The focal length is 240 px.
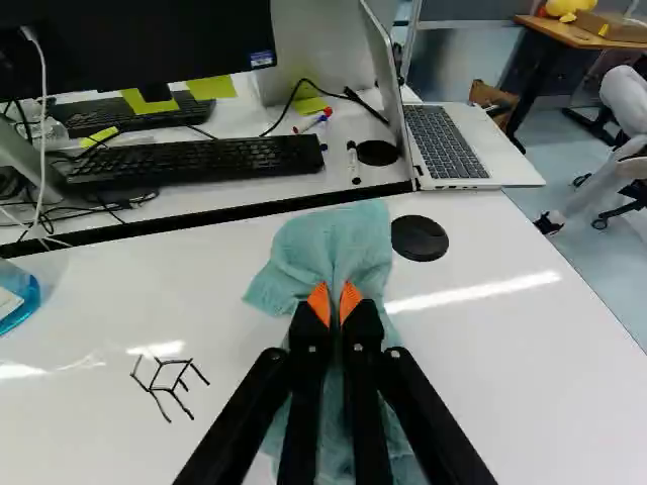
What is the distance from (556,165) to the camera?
1739 millimetres

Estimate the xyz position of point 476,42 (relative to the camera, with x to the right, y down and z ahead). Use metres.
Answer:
(1.037, -1.504, 1.707)

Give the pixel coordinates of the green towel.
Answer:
(329, 244)

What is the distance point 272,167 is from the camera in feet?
1.39

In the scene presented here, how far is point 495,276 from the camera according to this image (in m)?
0.32

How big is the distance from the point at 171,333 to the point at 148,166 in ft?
0.99

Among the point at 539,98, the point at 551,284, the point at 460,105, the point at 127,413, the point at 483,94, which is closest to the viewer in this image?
the point at 127,413

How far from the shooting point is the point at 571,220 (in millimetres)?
1418

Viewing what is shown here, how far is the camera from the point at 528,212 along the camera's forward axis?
1457 mm

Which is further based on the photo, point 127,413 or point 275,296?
point 127,413

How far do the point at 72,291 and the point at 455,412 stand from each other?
1.581 ft

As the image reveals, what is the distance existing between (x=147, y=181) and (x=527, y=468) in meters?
0.61

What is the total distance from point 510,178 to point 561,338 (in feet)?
0.90

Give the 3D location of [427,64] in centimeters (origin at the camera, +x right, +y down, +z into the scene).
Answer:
(70.8, -140.6, 179.8)

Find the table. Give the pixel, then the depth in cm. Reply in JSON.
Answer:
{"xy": [546, 384], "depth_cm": 24.6}

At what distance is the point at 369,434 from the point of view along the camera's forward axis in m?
0.09

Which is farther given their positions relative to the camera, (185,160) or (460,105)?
(460,105)

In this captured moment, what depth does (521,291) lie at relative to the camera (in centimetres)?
31.0

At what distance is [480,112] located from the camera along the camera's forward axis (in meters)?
0.56
